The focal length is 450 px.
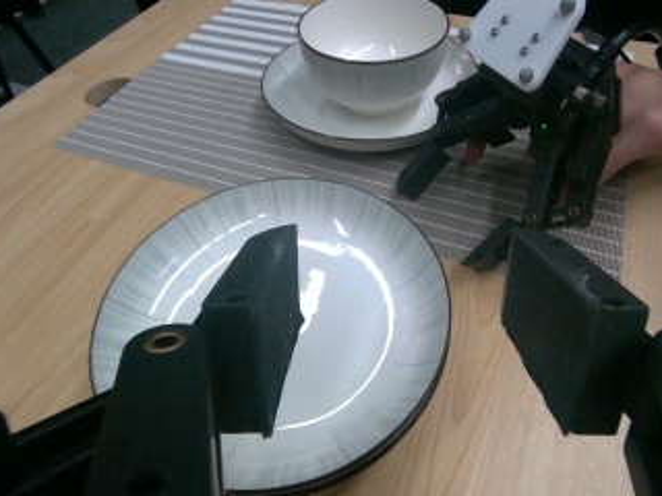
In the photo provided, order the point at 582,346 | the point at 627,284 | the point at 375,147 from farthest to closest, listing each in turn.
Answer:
the point at 375,147 → the point at 627,284 → the point at 582,346

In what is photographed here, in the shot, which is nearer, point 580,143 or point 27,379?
point 580,143

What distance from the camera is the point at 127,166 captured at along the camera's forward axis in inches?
14.69

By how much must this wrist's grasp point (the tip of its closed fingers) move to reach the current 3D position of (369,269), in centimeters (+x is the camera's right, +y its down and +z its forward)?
(0.6, 0.5, 15.5)

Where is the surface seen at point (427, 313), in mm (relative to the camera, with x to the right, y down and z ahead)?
(51, 34, 233)

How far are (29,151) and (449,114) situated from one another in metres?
0.35

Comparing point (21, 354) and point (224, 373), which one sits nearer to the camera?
point (224, 373)

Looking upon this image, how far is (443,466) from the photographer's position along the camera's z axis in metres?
0.21

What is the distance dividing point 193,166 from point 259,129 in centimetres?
6.5

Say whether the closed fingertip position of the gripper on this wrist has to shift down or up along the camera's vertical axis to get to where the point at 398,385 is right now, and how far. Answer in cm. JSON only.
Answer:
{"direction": "down", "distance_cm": 5.9}

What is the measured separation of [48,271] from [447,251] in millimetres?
266

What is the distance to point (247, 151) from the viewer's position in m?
0.37

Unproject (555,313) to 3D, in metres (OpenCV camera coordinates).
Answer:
(0.042, 0.012, 0.081)

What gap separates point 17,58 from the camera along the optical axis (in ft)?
5.84

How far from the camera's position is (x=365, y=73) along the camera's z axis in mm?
309

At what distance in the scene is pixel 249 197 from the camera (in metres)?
0.29

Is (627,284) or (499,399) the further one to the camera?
(627,284)

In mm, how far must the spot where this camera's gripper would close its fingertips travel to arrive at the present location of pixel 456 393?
146

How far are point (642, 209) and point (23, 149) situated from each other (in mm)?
492

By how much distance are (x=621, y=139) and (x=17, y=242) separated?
1.316 ft

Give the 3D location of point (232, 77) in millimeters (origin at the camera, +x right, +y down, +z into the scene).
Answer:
(-95, -166, 444)

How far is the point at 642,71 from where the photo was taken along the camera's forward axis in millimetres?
247

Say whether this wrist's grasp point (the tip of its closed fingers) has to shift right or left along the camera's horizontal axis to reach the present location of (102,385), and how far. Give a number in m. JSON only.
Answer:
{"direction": "left", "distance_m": 0.123}

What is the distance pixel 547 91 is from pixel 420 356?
15.4cm

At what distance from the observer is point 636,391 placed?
6.9 cm

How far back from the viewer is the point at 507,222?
0.25m

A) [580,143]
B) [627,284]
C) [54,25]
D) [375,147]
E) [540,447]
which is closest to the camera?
[540,447]
